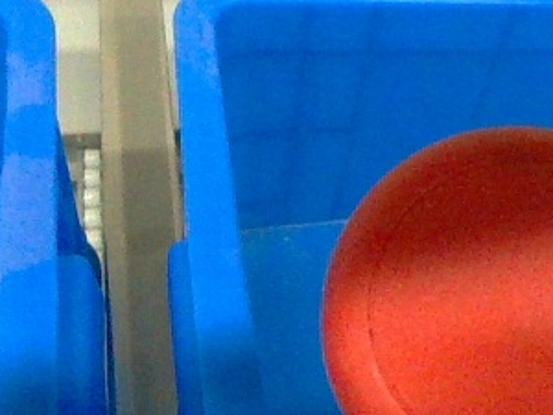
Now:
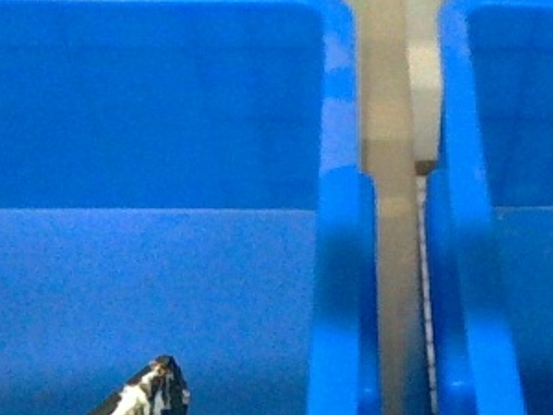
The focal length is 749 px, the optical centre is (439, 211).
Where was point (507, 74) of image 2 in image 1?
[276, 82]
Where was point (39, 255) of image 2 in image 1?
out of view
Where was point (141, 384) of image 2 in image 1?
on the gripper
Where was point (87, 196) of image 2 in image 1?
out of view
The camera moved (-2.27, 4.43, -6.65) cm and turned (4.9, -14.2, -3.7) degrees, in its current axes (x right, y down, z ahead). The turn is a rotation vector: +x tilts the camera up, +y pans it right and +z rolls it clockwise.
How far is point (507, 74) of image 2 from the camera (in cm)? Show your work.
In image 1: (276, 82)
Lens distortion: small
With the camera's turn undone = (276, 82) rotated by (-4.9, 14.2, 3.7) degrees = (471, 145)
Parallax in y = 145 − 74 = 71 px
Pixels from centre = 145 − 211 = -66 px
Depth = (focal length × move down − pixels from centre × move ahead) ÷ parallax = (749 × 4.43 − (-66) × (-6.65)) ÷ 71 = (3318.07 − 438.9) ÷ 71 = 2879.17 ÷ 71 = 40.6 cm
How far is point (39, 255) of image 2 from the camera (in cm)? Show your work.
In image 1: out of view, so can't triangulate
Depth ≈ 44.6 cm
